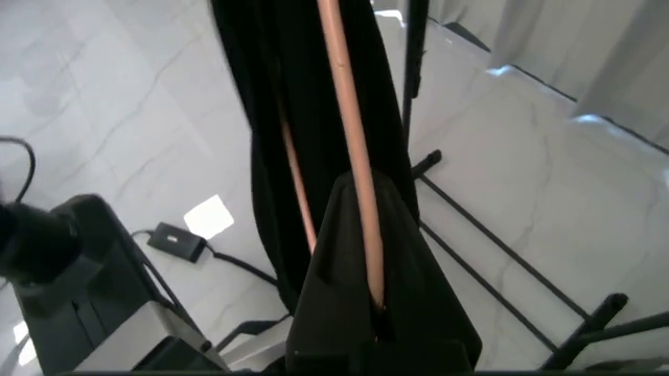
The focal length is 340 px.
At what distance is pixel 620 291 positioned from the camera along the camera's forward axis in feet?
3.33

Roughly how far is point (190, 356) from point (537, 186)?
1255 mm

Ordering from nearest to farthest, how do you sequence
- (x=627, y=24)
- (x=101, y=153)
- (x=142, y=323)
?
(x=142, y=323) < (x=627, y=24) < (x=101, y=153)

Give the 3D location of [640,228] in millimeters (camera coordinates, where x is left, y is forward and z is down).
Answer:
(-1013, 1099, 132)

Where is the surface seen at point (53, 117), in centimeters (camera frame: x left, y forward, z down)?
(145.5, 174.2, -37.0)

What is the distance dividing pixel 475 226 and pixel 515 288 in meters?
0.23

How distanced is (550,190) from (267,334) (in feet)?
3.53

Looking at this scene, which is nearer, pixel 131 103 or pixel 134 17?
pixel 131 103

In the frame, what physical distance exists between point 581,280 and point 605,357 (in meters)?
0.22

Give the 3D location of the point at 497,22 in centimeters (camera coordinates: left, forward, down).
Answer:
(-71.7, 146.4, -72.5)

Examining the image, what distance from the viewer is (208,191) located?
1388 mm

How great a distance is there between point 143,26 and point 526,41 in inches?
82.99

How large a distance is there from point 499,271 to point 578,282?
23.4cm

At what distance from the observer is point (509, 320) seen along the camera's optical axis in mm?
1018

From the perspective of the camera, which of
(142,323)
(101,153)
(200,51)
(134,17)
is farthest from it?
(134,17)

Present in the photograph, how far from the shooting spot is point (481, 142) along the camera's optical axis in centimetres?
134.7

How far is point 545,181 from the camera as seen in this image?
4.028 feet

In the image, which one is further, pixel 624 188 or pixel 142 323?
pixel 624 188

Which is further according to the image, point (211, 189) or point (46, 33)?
point (46, 33)

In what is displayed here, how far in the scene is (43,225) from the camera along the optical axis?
398mm

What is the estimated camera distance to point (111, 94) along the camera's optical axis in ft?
5.79

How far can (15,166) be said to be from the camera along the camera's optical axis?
160.3 centimetres

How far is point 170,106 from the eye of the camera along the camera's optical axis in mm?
1664
